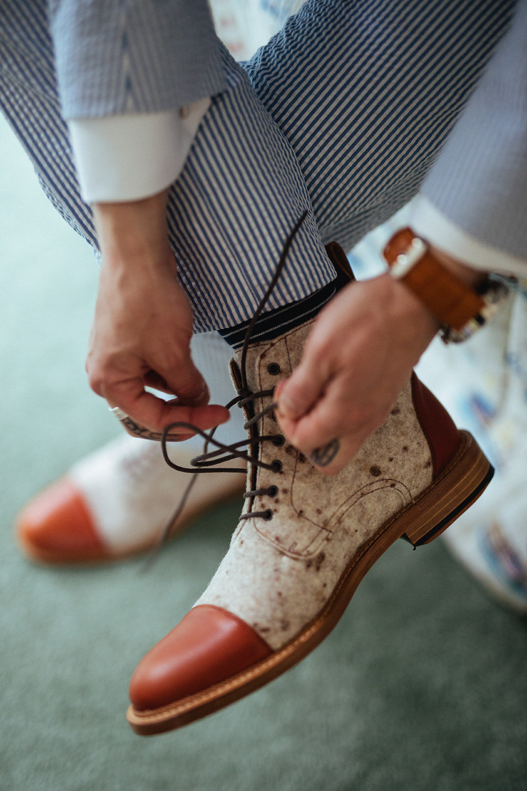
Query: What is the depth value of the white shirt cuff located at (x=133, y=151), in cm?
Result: 35.8
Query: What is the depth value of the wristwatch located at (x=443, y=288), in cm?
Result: 35.5
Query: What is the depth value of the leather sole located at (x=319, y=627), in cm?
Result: 41.2
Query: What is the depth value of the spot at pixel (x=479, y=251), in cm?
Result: 35.8
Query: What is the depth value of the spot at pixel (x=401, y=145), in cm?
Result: 43.1
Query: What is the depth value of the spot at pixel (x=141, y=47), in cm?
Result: 35.3
